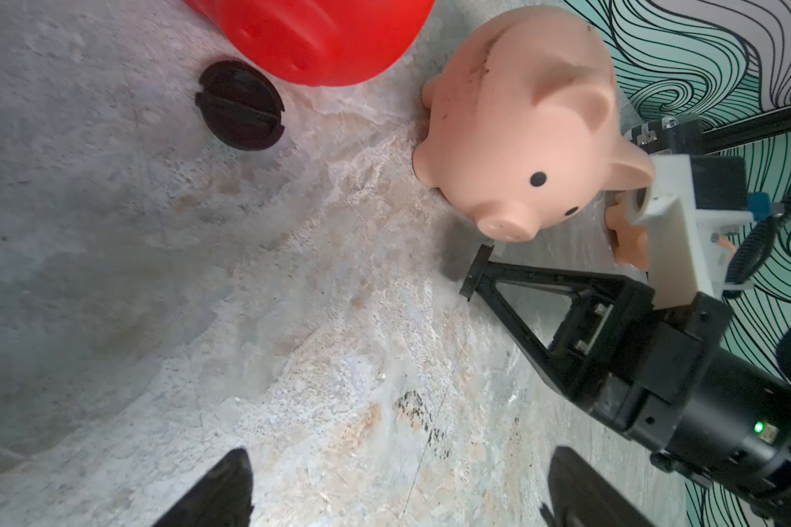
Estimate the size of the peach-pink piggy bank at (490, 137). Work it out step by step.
Actual span ≈ 10.9 cm
Endpoints: (415, 173), (615, 80)
Apparent span = √((615 − 415)² + (173 − 80)²) = 221 px
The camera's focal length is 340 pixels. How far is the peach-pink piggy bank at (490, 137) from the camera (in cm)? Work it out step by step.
Distance from the camera = focal length × actual span ÷ apparent span = 340 × 10.9 ÷ 221 = 16.8 cm
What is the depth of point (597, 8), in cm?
45.4
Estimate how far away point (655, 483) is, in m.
0.47
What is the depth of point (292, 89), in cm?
17.0
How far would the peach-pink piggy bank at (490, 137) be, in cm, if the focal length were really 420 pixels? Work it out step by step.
Distance from the camera = focal length × actual span ÷ apparent span = 420 × 10.9 ÷ 221 = 20.7 cm
